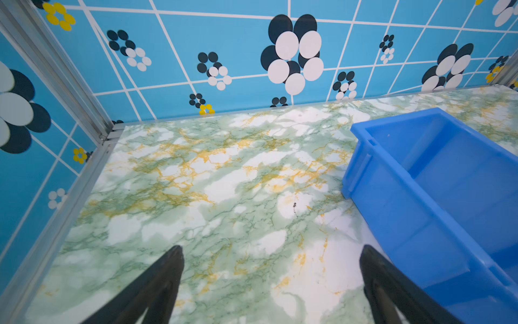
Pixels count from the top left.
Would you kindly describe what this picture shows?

A blue plastic bin sits on a marble-patterned surface in front of blue tiled walls with flower designs, with dark gripper fingers at the bottom edge.

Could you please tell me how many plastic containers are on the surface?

There is one plastic container on the surface.

Does the bin near x=420, y=224 appear on the left or right relative to the tool tip?

right

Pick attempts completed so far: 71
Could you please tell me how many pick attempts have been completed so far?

So far, 71 pick attempts have been completed.

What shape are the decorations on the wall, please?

Flower-shaped

